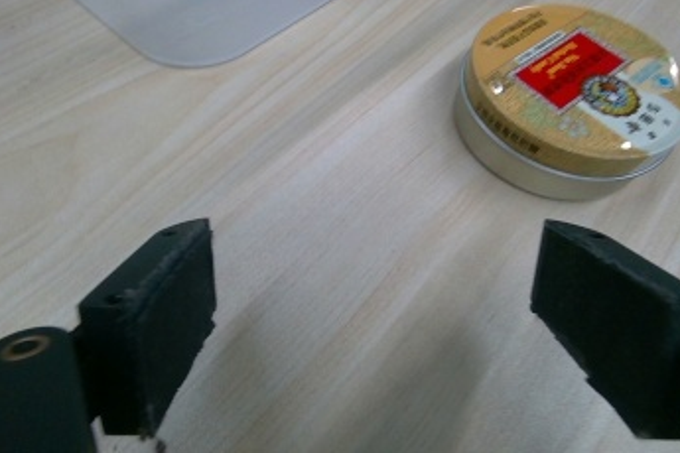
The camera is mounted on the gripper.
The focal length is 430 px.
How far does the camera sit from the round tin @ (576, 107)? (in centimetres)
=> 12.8 centimetres.
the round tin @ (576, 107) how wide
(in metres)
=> 0.065 metres.
